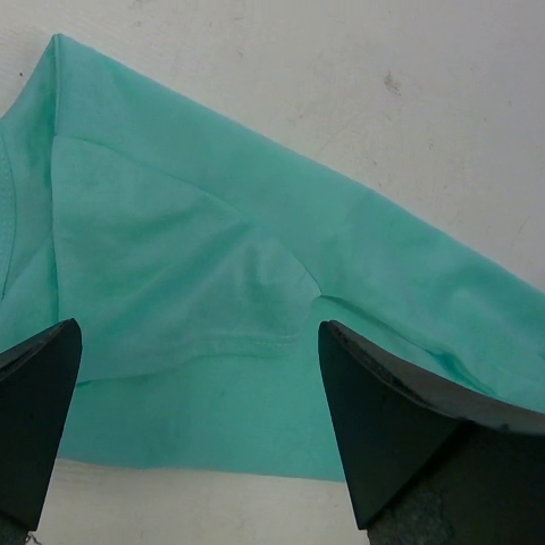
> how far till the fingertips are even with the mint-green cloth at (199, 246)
around 108mm
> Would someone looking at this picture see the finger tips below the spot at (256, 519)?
no
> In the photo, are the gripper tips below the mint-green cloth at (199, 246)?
yes
